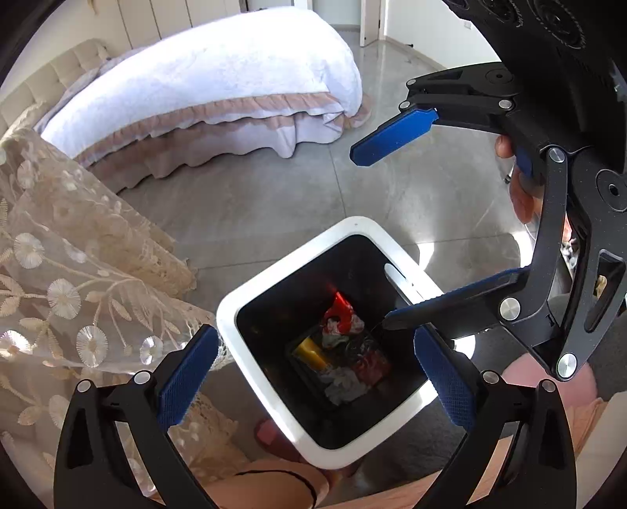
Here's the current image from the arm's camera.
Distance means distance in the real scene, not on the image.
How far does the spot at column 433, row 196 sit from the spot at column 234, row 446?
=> 83.0 cm
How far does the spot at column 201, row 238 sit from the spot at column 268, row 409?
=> 56.4 cm
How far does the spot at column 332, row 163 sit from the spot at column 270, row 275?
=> 58.6 cm
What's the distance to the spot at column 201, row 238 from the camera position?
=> 63.2 cm
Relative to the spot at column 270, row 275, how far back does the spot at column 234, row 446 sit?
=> 12.1 cm
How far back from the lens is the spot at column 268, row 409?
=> 18.4 cm
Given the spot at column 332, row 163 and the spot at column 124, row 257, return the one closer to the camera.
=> the spot at column 124, row 257
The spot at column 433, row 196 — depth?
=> 64.9 cm
